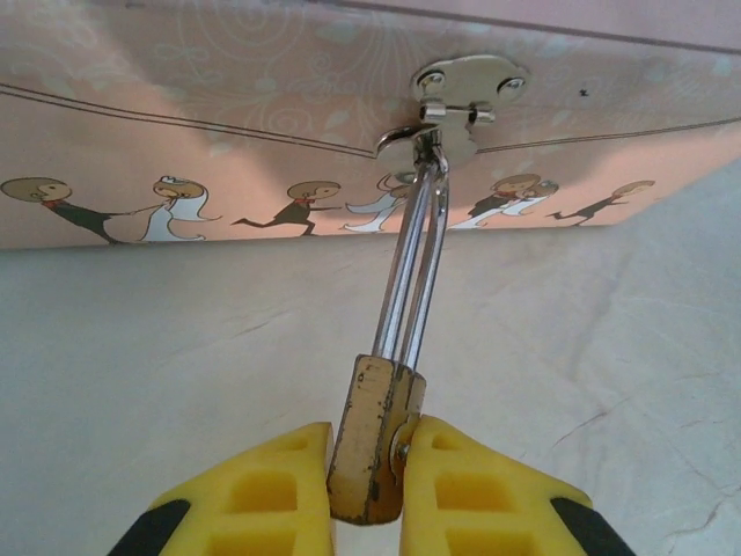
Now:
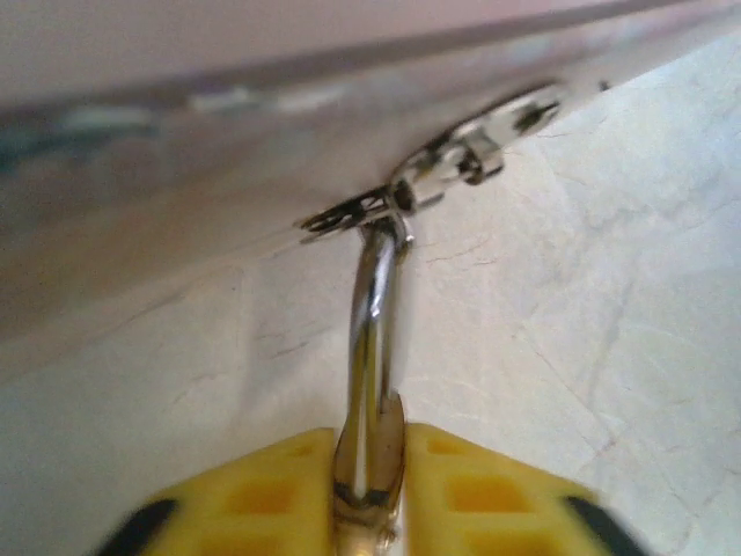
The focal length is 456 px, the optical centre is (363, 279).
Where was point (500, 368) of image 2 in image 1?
[460, 342]
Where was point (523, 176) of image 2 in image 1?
hidden
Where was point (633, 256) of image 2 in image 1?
[631, 229]
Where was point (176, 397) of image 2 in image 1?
[160, 366]
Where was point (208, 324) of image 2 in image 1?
[184, 313]
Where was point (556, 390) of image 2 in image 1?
[528, 362]
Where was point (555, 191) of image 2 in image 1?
hidden
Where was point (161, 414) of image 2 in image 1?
[149, 378]
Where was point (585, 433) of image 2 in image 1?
[566, 404]
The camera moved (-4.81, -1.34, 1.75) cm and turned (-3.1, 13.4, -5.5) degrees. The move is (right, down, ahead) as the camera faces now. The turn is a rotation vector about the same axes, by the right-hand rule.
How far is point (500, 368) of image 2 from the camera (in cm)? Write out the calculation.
Match in image 1: (460, 342)
Lens distortion: small
With the camera's turn undone = (460, 342) rotated by (3.1, -13.4, 5.5) degrees = (347, 320)
Parallax in x = 347 - 500 = -153 px
Pixels from centre = 347 - 363 = -16 px
Depth = (focal length * move right - pixels from centre * move ahead) / parallax = (456 * (-4.81) - (-16) * 1.75) / (-153) = (-2193.36 - (-28)) / (-153) = -2165.36 / (-153) = 14.2 cm
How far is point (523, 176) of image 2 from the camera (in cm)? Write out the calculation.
Match in image 1: hidden, so can't triangulate
Estimated depth ~ 16.6 cm
